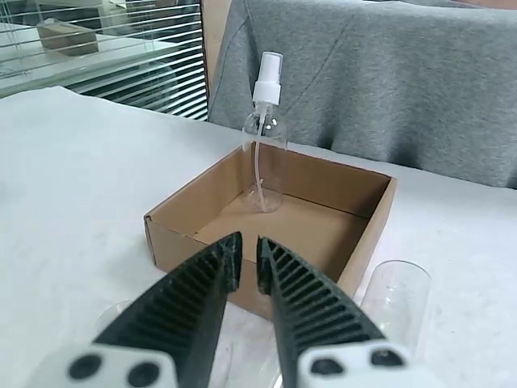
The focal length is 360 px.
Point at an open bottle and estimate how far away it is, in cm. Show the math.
Pixel: (395, 299)
Endpoints: (364, 296), (425, 311)
Apparent size = sqrt((425 - 364)**2 + (311 - 296)**2) = 63 px
Actual size ~ 4.5 cm
Depth = focal length * actual size / apparent size = 360 * 4.5 / 63 = 25.7 cm
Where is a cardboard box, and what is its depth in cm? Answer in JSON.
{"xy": [174, 242], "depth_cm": 26.6}
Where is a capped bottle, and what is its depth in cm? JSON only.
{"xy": [263, 153], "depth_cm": 34.5}
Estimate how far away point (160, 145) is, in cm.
50.2
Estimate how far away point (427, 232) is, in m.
0.36
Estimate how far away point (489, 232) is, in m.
0.37
